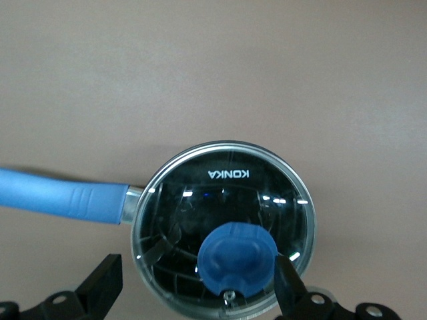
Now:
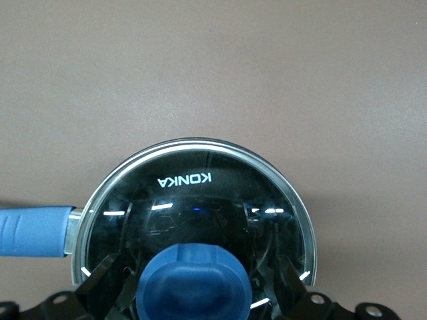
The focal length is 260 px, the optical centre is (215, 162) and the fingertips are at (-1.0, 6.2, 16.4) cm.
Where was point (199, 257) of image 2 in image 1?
[245, 233]
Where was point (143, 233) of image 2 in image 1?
[192, 210]
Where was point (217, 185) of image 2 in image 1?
[253, 180]
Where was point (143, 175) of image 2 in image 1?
[195, 166]
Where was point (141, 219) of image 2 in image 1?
[191, 200]
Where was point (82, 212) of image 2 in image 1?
[141, 191]
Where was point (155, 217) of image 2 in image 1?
[203, 199]
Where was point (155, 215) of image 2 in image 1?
[203, 198]
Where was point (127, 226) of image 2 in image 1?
[179, 204]
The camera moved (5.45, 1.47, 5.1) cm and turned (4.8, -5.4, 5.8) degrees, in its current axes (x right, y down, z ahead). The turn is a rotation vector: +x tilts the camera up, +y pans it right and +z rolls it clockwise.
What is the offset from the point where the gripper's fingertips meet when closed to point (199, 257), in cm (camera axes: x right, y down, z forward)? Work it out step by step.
Match in image 1: (245, 233)
Lens distortion: small
With the camera's turn undone = (245, 233) rotated by (-4.8, 5.4, -5.8) degrees = (280, 254)
Shift in x = 280 - 199 = 81 px
Pixels from centre = 280 - 215 = 65 px
Depth = (focal length · move right - pixels from centre · move ahead) / shift = (260 · 5.45 - 65 · 5.1) / 81 = (1417 - 331.5) / 81 = 1085.5 / 81 = 13.4 cm
Right of the camera = (x - centre x) · depth / focal length = (199 - 215) · 13.4 / 260 = -0.8 cm
Down from the camera = (y - centre y) · depth / focal length = (257 - 162) · 13.4 / 260 = 4.9 cm
Offset = (right, down, depth) - fingertips = (-0.8, 4.9, 13.4) - (-1.0, 6.2, 16.4) = (0.2, -1.3, -3.0) cm
Between the fingers? maybe
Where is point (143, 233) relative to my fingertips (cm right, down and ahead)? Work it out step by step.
Match in image 1: (192, 210)
Lens distortion: small
With the camera's turn undone = (192, 210) rotated by (-4.8, 5.4, -5.8) degrees = (222, 234)
Shift in x = 222 - 143 = 79 px
Pixels from centre = 222 - 215 = 7 px
Depth = (focal length · move right - pixels from centre · move ahead) / shift = (260 · 5.45 - 7 · 5.1) / 79 = (1417 - 35.7) / 79 = 1381.3 / 79 = 17.5 cm
Right of the camera = (x - centre x) · depth / focal length = (143 - 215) · 17.5 / 260 = -4.8 cm
Down from the camera = (y - centre y) · depth / focal length = (233 - 162) · 17.5 / 260 = 4.8 cm
Offset = (right, down, depth) - fingertips = (-4.8, 4.8, 17.5) - (-1.0, 6.2, 16.4) = (-3.8, -1.4, 1.1) cm
Between the fingers? maybe
